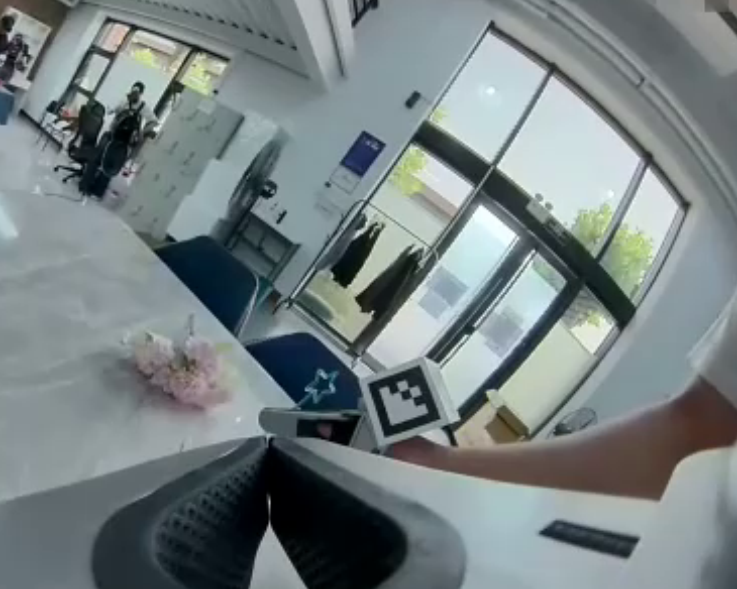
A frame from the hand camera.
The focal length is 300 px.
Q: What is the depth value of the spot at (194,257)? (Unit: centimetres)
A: 88.7
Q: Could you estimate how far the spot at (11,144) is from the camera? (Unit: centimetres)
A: 203.3
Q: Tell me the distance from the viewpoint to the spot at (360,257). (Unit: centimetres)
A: 324.5
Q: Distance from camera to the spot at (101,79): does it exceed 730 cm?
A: nope
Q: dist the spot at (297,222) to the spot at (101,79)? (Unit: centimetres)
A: 437.9
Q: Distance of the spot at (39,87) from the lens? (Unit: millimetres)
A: 2675
